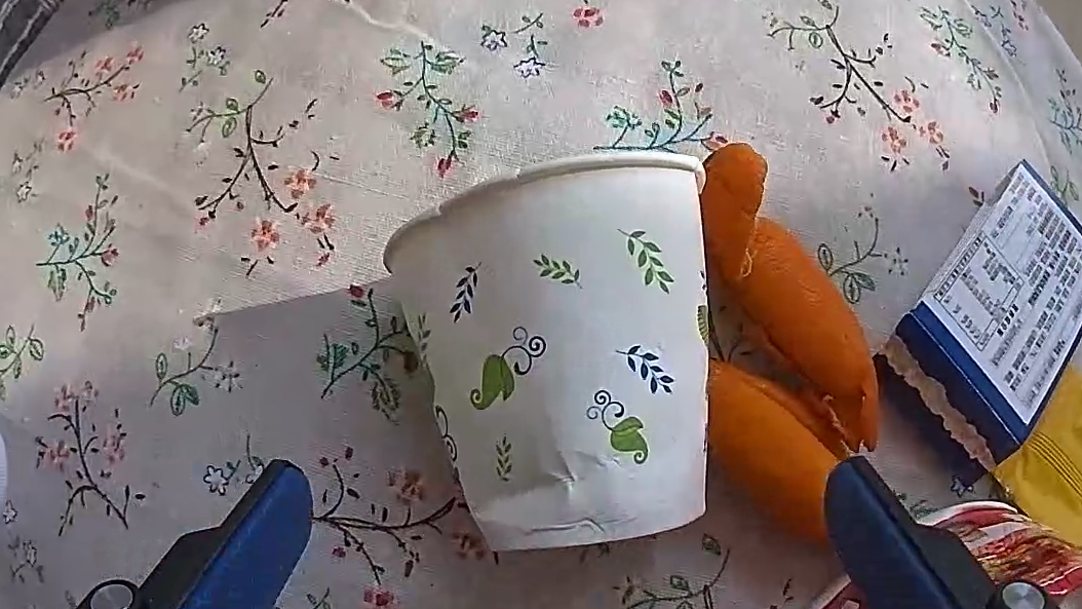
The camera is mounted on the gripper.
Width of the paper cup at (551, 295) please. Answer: Best guess: 0.064 m.
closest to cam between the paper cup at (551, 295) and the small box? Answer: Should be the paper cup.
